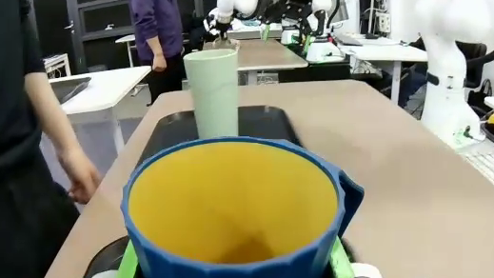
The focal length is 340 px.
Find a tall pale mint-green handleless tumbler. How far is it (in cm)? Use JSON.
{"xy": [211, 69], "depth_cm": 52.0}
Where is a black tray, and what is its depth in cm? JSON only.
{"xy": [265, 122], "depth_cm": 68.0}
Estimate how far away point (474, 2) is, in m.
0.63
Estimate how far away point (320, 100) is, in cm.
81.2
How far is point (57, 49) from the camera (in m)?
4.32
